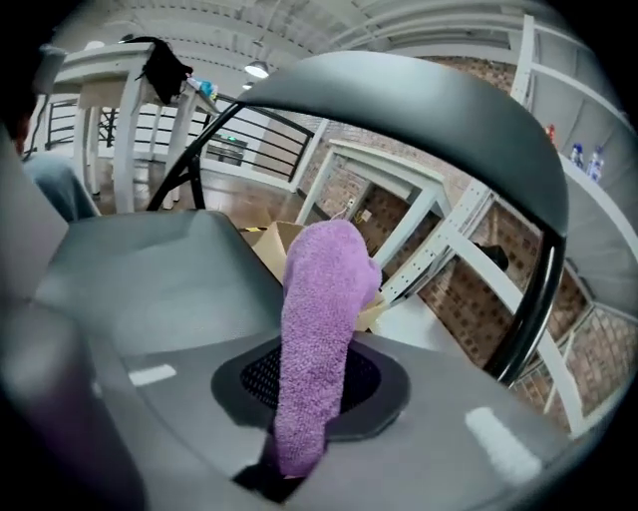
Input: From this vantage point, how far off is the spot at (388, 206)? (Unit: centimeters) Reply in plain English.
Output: Maybe 118.2 centimetres.
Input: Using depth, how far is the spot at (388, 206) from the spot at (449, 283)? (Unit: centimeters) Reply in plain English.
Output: About 76.3 centimetres apart.
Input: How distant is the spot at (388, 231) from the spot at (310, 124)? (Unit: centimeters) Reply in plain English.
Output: Roughly 255.4 centimetres in a straight line.
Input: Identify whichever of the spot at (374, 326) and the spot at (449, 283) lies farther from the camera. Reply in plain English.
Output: It's the spot at (449, 283).
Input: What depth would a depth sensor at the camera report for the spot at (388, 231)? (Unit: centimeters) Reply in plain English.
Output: The spot at (388, 231) sits about 117.3 centimetres away.
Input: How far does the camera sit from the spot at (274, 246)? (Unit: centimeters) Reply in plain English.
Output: Maybe 50.0 centimetres.
